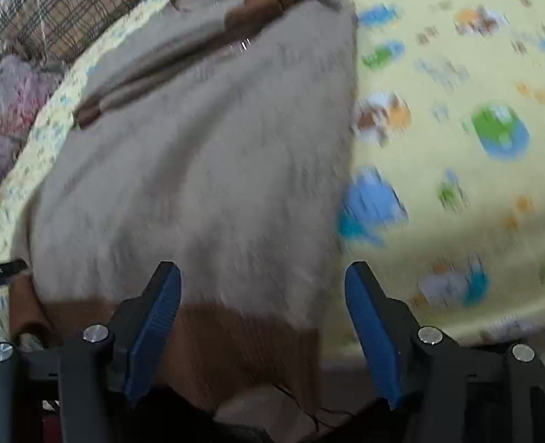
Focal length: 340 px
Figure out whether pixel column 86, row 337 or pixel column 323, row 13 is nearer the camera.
Pixel column 86, row 337

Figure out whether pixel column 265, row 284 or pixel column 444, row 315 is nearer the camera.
Pixel column 444, row 315

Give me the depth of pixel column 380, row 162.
14.7 cm

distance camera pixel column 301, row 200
15.8 cm

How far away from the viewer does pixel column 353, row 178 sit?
15.3 cm

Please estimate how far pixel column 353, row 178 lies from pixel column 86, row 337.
12.6 cm

